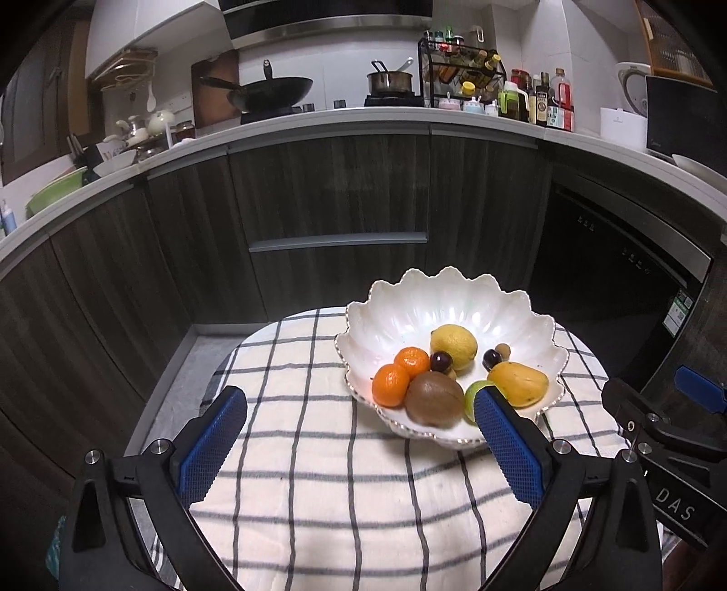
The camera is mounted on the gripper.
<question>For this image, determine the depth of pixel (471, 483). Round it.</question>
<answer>~23 cm.</answer>
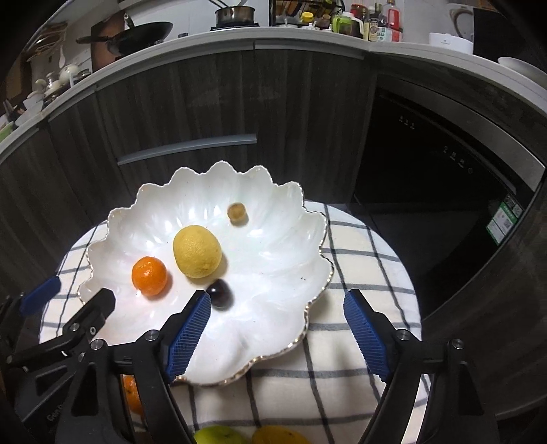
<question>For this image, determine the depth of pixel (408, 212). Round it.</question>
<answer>~51 cm.</answer>
